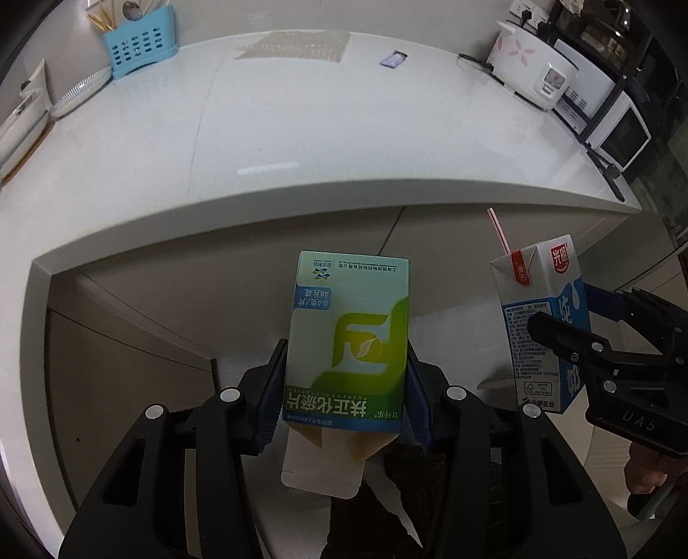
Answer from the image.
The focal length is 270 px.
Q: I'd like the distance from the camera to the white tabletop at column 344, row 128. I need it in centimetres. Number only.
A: 22.0
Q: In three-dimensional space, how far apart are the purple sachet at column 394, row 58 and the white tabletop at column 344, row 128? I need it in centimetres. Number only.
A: 29.4
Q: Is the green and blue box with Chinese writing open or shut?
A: Open, with its flap hanging down
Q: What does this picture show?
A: Black grippers hold a green and blue box with Chinese writing and a drink carton with a straw in front of a white kitchen counter.
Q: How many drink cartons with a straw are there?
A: One
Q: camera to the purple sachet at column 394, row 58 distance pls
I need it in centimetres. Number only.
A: 33.8
